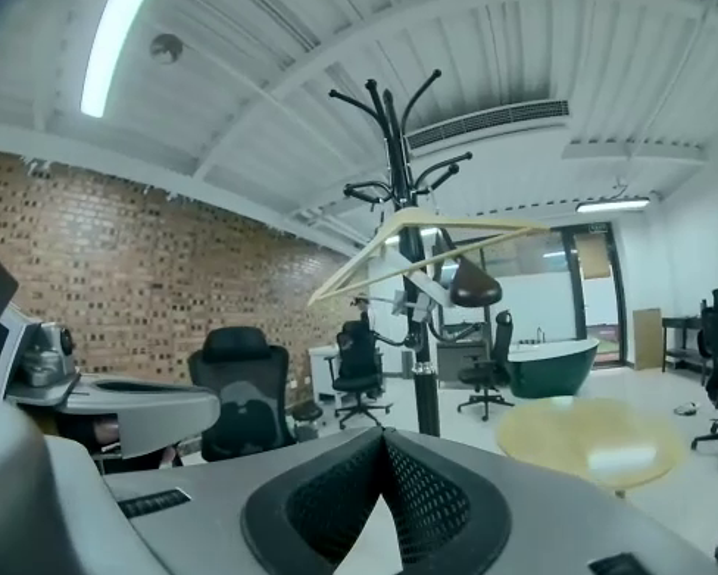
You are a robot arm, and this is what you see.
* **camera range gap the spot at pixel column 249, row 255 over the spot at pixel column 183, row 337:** 95 centimeters.
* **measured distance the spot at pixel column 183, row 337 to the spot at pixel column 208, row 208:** 168 centimeters.
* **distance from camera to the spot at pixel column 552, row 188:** 316 centimeters.
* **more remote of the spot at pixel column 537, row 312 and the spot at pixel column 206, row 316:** The spot at pixel column 537, row 312.
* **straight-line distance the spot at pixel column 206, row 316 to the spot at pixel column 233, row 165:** 205 centimeters.
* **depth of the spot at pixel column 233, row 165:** 277 centimeters.
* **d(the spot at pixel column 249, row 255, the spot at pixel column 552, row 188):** 526 centimeters.
